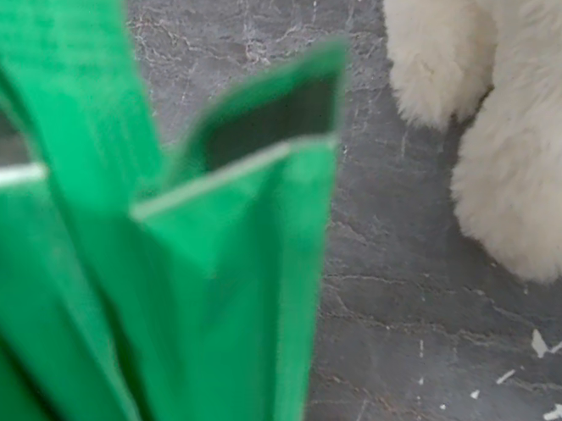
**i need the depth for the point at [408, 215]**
237 millimetres

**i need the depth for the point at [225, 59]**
267 millimetres

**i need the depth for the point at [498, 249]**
215 millimetres

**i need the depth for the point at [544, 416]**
211 millimetres

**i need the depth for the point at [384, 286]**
231 millimetres

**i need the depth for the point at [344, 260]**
236 millimetres

